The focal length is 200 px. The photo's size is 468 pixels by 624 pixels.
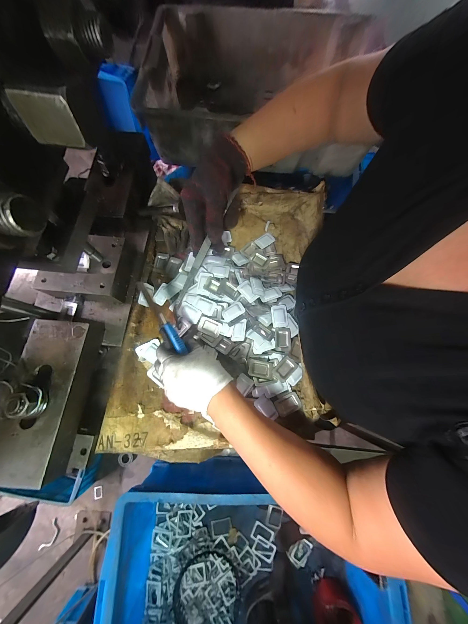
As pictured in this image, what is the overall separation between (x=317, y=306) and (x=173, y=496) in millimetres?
426

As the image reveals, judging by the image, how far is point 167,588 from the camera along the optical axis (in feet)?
1.427

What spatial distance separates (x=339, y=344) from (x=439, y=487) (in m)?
0.131

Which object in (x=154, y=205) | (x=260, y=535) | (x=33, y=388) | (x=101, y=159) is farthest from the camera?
(x=260, y=535)

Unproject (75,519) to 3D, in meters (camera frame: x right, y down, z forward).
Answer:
(-0.744, 0.975, 0.940)

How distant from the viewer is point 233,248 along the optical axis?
1.300 ft

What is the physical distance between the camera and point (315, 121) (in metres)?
0.300

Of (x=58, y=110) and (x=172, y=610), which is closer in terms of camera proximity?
(x=58, y=110)

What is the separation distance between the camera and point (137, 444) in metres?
0.299

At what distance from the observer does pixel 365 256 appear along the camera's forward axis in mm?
215

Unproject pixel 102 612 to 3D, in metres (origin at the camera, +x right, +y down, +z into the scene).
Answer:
(-0.213, 0.488, 0.325)

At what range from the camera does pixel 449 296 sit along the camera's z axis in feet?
0.506

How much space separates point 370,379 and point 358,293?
0.089 m

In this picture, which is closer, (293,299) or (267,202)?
(293,299)

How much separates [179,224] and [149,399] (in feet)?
1.032

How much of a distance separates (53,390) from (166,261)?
0.855 feet

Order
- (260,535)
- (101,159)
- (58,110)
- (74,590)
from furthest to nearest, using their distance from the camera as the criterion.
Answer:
(74,590) > (260,535) > (101,159) > (58,110)

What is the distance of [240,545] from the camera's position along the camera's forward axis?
0.468 m

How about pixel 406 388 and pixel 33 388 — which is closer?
pixel 406 388

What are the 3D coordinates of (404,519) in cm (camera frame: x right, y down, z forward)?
(14.5, 17.7, 17.0)

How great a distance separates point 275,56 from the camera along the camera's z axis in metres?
0.589

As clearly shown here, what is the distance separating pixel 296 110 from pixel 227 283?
10.80 inches

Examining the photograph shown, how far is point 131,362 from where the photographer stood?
0.331 m
